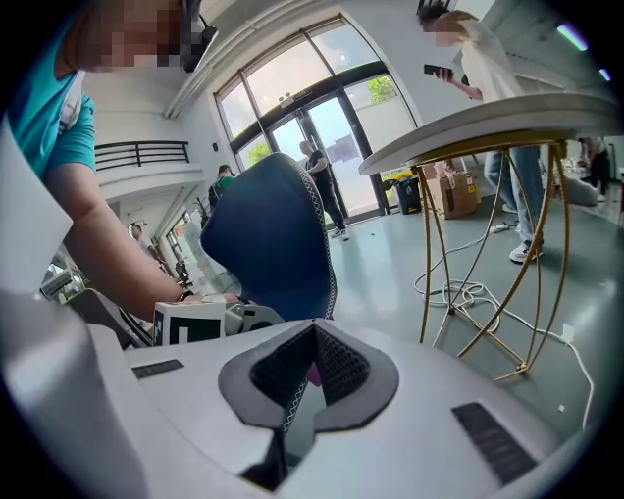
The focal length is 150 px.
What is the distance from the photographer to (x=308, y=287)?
15.78 inches

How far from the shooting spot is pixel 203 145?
8.288 ft

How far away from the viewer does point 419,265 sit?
0.887 metres

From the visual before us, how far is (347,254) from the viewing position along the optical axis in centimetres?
154.7

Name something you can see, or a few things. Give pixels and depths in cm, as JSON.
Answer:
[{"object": "backrest", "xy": [268, 243], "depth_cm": 38.9}]

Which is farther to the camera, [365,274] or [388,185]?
[388,185]

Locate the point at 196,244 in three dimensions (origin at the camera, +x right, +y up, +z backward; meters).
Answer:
(-2.911, 0.116, -3.213)

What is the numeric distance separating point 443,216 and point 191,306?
80.82 inches

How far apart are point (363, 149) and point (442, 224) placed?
1.714 metres

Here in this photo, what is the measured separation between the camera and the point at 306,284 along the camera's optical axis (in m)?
0.401

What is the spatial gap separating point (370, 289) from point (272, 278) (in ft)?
2.329

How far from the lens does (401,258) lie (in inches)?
41.98

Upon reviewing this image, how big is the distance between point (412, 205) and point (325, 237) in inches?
88.83

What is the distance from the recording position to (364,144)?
203.1cm

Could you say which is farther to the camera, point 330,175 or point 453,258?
point 330,175

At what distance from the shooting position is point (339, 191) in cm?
247.5

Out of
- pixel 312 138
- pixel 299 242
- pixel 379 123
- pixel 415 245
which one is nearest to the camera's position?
pixel 299 242

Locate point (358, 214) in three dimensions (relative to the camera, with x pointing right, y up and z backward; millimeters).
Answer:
(836, 636, -2539)
